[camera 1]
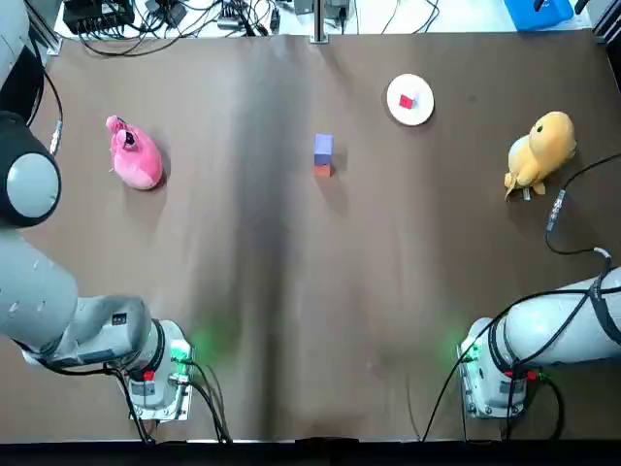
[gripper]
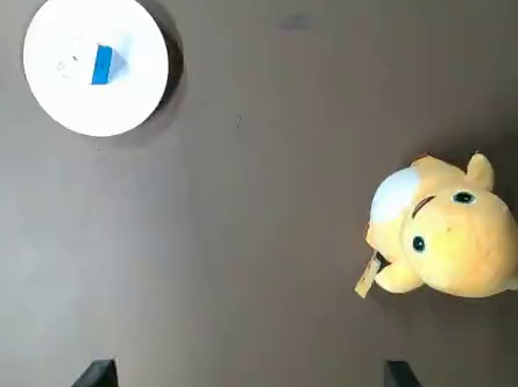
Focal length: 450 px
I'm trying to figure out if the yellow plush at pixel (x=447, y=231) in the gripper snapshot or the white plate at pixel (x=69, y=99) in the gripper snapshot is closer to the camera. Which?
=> yellow plush
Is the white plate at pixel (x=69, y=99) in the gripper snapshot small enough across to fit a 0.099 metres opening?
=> no
